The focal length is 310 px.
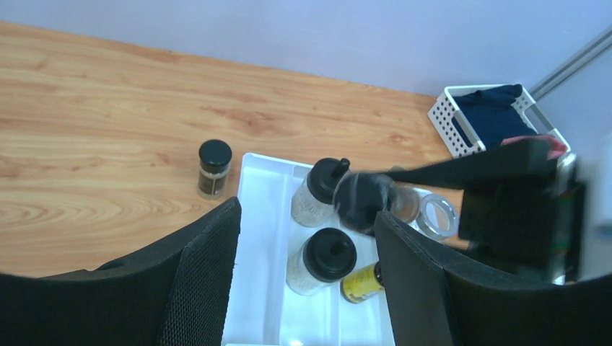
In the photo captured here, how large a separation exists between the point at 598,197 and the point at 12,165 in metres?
0.587

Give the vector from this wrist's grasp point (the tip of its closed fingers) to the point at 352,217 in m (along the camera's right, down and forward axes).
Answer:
(0.028, 0.009, 0.059)

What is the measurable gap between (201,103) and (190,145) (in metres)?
0.093

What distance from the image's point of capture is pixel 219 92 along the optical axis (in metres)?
0.575

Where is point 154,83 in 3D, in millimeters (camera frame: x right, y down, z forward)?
(-273, -160, 537)

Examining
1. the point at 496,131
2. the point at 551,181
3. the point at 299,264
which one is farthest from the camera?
the point at 496,131

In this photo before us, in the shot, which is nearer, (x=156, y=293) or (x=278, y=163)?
(x=156, y=293)

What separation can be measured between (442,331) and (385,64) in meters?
0.683

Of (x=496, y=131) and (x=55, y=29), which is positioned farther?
(x=496, y=131)

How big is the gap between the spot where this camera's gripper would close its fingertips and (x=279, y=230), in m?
0.340

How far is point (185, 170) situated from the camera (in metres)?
0.480

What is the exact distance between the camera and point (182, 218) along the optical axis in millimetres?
443

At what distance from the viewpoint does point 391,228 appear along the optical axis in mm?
122

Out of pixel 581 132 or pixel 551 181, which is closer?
pixel 551 181

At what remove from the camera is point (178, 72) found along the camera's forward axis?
1.858 feet

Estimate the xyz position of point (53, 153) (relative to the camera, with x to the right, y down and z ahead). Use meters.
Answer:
(-0.359, -0.031, 0.427)

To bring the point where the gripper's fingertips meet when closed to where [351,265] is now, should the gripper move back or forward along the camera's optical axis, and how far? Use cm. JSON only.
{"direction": "forward", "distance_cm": 21.9}

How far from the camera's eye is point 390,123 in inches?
27.12

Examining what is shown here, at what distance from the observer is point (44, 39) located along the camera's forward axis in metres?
0.509

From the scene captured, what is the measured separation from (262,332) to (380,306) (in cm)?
18.1

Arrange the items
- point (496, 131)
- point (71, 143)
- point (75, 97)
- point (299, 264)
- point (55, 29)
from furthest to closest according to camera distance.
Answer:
point (496, 131) → point (55, 29) → point (75, 97) → point (71, 143) → point (299, 264)

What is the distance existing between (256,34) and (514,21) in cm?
51.8

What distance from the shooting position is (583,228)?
0.481ft

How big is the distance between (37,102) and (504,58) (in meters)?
0.901

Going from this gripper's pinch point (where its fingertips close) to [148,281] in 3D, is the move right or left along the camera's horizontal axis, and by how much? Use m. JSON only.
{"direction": "left", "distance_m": 0.033}

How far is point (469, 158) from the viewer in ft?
0.629

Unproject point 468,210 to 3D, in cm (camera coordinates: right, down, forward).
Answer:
(11.7, 2.5, 23.1)
